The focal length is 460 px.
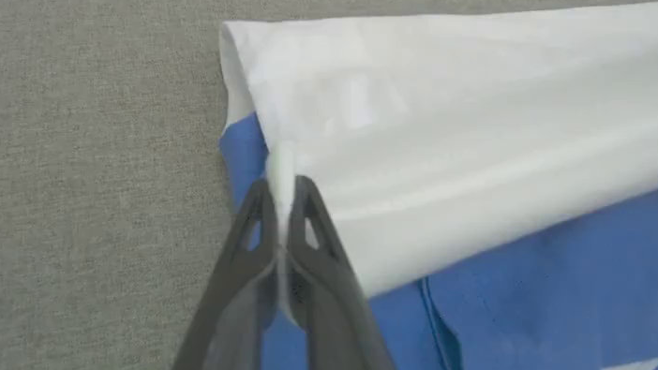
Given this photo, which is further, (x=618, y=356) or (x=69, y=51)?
(x=69, y=51)

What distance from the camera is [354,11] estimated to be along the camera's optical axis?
0.901 ft

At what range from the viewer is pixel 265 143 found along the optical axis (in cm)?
19.4

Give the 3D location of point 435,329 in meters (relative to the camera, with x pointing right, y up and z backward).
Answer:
(0.038, -0.052, -0.178)

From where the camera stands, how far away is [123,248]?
17.6cm

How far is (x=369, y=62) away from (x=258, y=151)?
0.083 meters

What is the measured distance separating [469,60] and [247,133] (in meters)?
0.130

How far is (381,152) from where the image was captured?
7.18 inches

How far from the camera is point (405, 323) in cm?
17.7

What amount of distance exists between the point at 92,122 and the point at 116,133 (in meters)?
0.014

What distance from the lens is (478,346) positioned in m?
0.177

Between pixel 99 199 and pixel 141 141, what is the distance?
0.033 metres

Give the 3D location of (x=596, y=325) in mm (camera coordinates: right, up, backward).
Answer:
(104, -55, -197)

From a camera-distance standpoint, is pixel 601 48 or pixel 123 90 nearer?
pixel 123 90

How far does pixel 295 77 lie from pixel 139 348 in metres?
0.137

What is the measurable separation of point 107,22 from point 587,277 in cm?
26.4

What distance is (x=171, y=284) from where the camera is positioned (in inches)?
6.83

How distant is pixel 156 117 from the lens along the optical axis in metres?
0.209

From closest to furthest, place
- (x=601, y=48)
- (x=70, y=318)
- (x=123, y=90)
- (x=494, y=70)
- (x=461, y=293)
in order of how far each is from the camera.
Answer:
(x=70, y=318) → (x=461, y=293) → (x=123, y=90) → (x=494, y=70) → (x=601, y=48)

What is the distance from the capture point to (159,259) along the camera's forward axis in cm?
17.7

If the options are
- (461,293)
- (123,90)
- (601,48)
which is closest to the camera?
(461,293)

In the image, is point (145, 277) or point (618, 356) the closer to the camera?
point (145, 277)

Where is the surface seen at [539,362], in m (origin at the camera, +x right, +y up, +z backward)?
(0.075, -0.064, -0.181)
